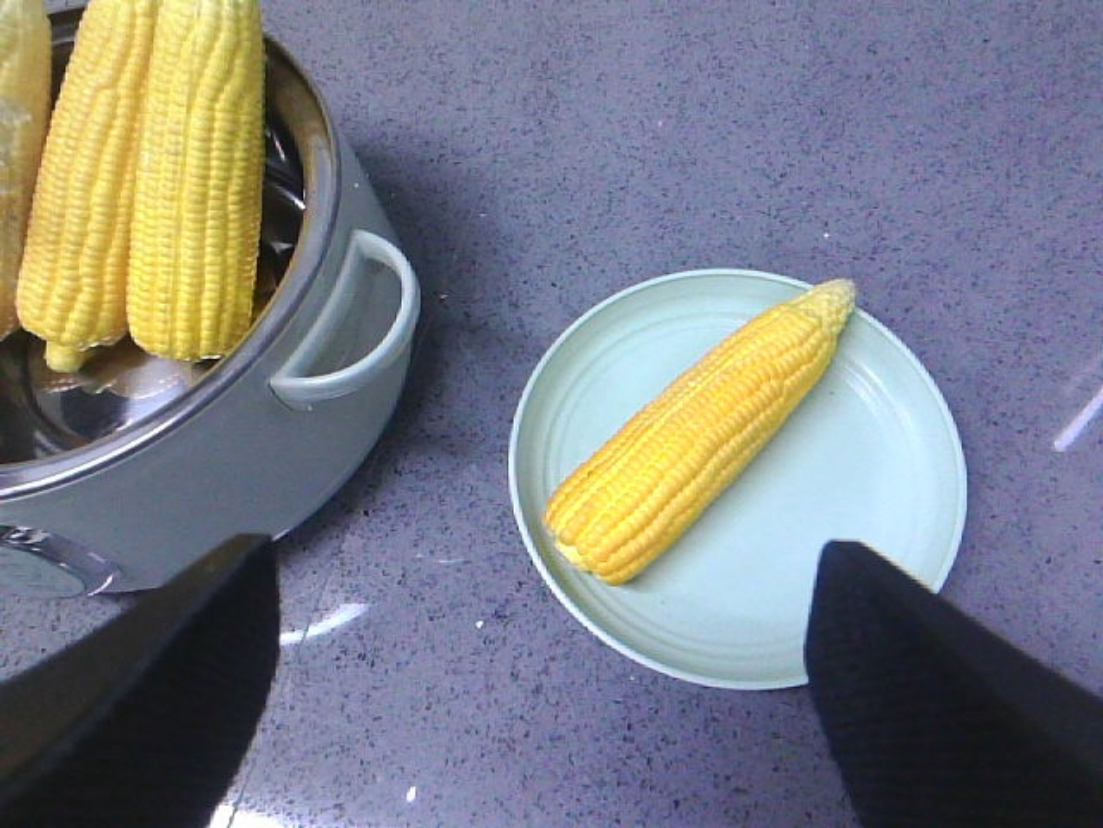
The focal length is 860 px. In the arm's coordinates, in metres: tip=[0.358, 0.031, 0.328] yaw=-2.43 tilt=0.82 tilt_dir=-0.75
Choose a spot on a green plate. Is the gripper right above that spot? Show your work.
Green plate: pixel (864, 466)
Where the gripper would land: (611, 735)
Gap right in the picture ≈ 0.116 m
Gap up in the picture ≈ 0.113 m
Picture right, in the arm's axes = (cos(yaw), sin(yaw)) = (cos(-2.43), sin(-2.43)) = (-0.757, -0.653)
Picture up, in the arm's axes = (-sin(yaw), cos(yaw)) = (0.653, -0.757)
Move = gap right × picture right + gap up × picture up = 0.116 × (-0.757, -0.653) + 0.113 × (0.653, -0.757) = (-0.014, -0.161) m
Target = tip + move = (0.358, 0.031) + (-0.014, -0.161) = (0.344, -0.130) m
Distance to move = √((-0.014)² + (-0.161)²) = 0.162 m
Lined up (within 0.02 m)? 0.162 ≥ 0.02, so no
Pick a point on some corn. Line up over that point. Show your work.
Corn: pixel (629, 501)
Where the gripper would land: (611, 735)
Gap right in the picture ≈ 0.011 m
Gap up in the picture ≈ 0.086 m
Picture right, in the arm's axes = (cos(yaw), sin(yaw)) = (cos(-2.43), sin(-2.43)) = (-0.757, -0.653)
Picture up, in the arm's axes = (-sin(yaw), cos(yaw)) = (0.653, -0.757)
Move = gap right × picture right + gap up × picture up = 0.011 × (-0.757, -0.653) + 0.086 × (0.653, -0.757) = (0.048, -0.072) m
Target = tip + move = (0.358, 0.031) + (0.048, -0.072) = (0.406, -0.041) m
Distance to move = √(0.048² + (-0.072)²) = 0.087 m
Lined up before the move (within 0.02 m)? 0.087 ≥ 0.02, so no
